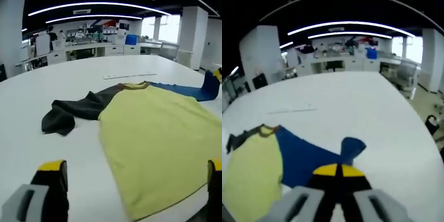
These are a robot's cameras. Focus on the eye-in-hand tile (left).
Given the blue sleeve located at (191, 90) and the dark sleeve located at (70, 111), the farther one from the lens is the blue sleeve.
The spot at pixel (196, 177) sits 156 millimeters from the camera.
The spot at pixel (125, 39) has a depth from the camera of 2376 millimeters.
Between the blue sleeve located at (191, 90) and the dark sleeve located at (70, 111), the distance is 493 millimeters.
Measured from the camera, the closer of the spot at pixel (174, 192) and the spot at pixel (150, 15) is the spot at pixel (174, 192).
